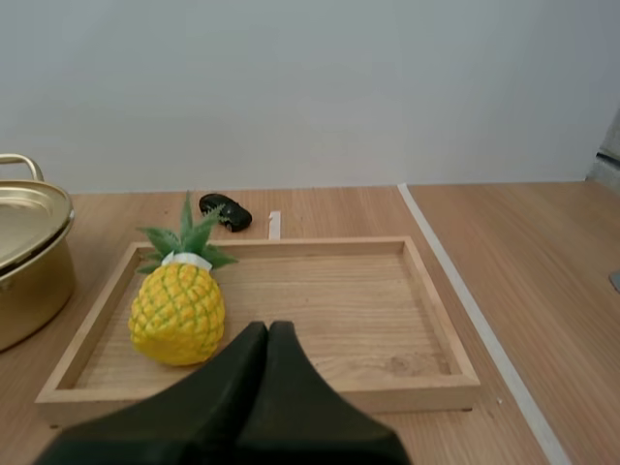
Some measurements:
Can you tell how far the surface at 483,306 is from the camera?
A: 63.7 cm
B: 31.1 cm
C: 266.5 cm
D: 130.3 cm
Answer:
B
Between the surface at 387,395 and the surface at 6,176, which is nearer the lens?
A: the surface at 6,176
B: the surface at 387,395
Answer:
B
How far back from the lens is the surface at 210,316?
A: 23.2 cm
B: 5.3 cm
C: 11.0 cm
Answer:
A
